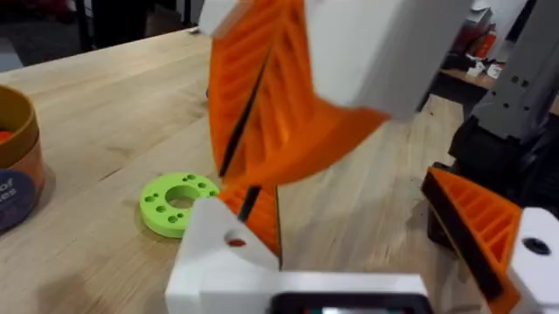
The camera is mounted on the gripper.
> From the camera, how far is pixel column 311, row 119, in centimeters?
about 11 cm
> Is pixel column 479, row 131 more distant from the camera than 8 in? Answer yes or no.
yes
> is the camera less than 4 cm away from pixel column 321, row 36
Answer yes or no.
no
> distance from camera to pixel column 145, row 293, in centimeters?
about 28 cm
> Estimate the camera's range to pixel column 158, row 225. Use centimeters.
about 32 cm
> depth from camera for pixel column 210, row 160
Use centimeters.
about 45 cm
